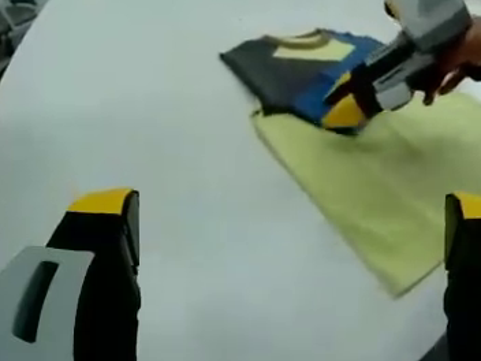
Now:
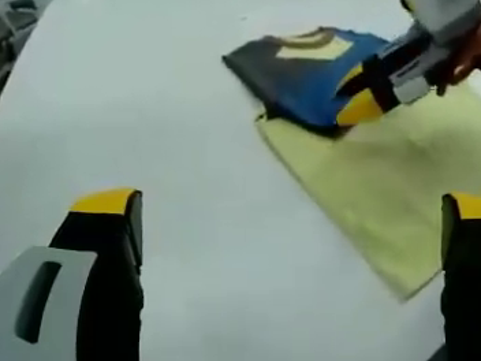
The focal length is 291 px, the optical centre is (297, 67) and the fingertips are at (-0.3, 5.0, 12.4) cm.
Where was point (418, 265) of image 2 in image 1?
[411, 263]
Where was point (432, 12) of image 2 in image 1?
[415, 18]
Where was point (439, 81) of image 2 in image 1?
[427, 88]
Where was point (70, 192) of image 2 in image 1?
[65, 189]
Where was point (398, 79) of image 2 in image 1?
[381, 86]
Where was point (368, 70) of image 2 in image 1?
[354, 76]
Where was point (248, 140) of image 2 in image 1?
[243, 137]
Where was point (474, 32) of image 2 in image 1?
[462, 37]
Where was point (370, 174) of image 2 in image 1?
[364, 173]
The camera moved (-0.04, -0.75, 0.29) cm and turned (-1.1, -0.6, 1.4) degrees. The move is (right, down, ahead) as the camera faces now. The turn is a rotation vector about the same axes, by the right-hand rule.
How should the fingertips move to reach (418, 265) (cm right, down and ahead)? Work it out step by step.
Same point in image 1: (411, 263)
Lens distortion: too large to triangulate
Depth by eye ≈ 17.9 cm
Right of the camera ≈ 9.7 cm
Down from the camera ≈ 15.9 cm
Offset = (right, down, depth) − fingertips = (9.7, 15.9, 17.9) − (-0.3, 5.0, 12.4) = (10.0, 10.9, 5.5) cm
Between the fingers? no
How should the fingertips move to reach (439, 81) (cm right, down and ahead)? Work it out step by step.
Same point in image 1: (427, 88)
Lens distortion: too large to triangulate
Depth by eye ≈ 25.9 cm
Right of the camera ≈ 13.7 cm
Down from the camera ≈ 1.3 cm
Offset = (right, down, depth) − fingertips = (13.7, 1.3, 25.9) − (-0.3, 5.0, 12.4) = (14.0, -3.7, 13.5) cm
Between the fingers? no
